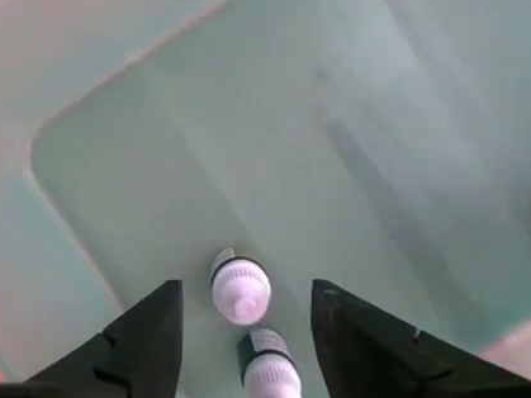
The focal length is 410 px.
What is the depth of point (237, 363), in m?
0.162
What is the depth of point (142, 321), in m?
0.078
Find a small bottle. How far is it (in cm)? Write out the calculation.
Location: (271, 382)
Endpoints: (245, 390), (295, 371)
Span in the image = sqrt((295 - 245)^2 + (390 - 371)^2) = 53 px
Real span ≈ 1.7 cm
Depth = focal length * real span / span in the image = 410 * 1.7 / 53 = 13.2 cm
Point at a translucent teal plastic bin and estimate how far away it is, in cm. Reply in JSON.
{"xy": [364, 134], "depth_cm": 15.4}
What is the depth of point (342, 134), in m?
0.154
